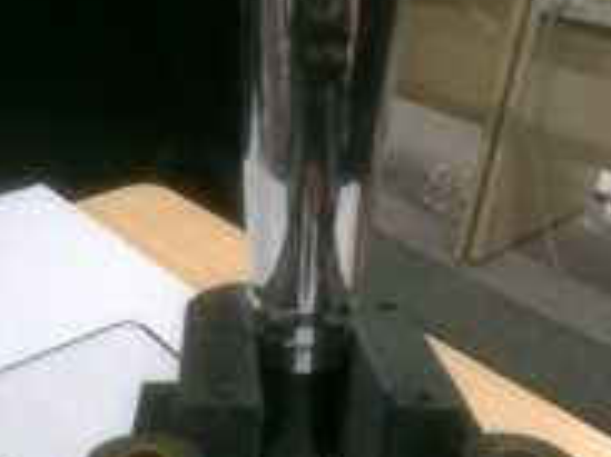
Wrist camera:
Please identify which of point (95, 365) and the brush at (312, 228) is nearest the camera.
(a) the brush at (312, 228)
(b) point (95, 365)
Answer:
a
Please identify which of the box at (35, 428) and point (442, 11) is nearest the camera.
(a) the box at (35, 428)
(b) point (442, 11)
Answer:
a
Please identify which of point (242, 381) and point (485, 145) is nearest the camera.
(a) point (485, 145)
(b) point (242, 381)
Answer:
b
Please identify which of point (525, 178) and point (472, 401) is nearest the camera.
(a) point (525, 178)
(b) point (472, 401)
Answer:
b
What's the straight distance from the brush at (312, 228) over to the box at (35, 428)?
(a) 16.9 cm
(b) 72.8 cm
(c) 35.1 cm
Answer:
a
What's the 3D distance point (242, 381) to point (525, 178)?
(a) 105.8 cm
(b) 188.8 cm
Answer:
b
Distance of point (542, 351) from the lens?
(a) 17.0 cm
(b) 36.0 cm
(c) 161.6 cm
(d) 76.3 cm
Answer:
c
how far away is point (542, 351) from point (472, 401)
(a) 130.4 cm
(b) 76.4 cm
Answer:
a
